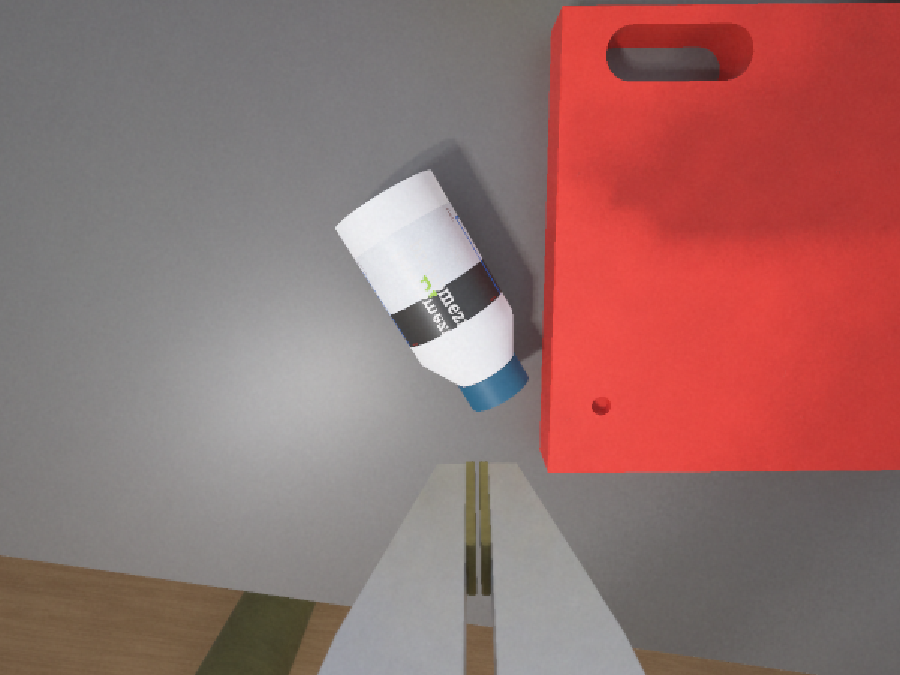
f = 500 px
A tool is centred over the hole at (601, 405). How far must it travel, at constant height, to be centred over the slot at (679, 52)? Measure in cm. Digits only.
14.9
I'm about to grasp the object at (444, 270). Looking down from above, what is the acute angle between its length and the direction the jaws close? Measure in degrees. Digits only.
61
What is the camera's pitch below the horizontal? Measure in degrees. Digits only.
78
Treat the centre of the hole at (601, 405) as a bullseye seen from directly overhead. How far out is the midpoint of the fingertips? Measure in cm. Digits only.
7.0
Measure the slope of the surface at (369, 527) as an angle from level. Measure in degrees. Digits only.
0
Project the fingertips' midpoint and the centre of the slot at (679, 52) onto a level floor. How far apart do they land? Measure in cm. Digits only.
14.2
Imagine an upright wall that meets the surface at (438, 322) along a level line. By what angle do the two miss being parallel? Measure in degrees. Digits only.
79
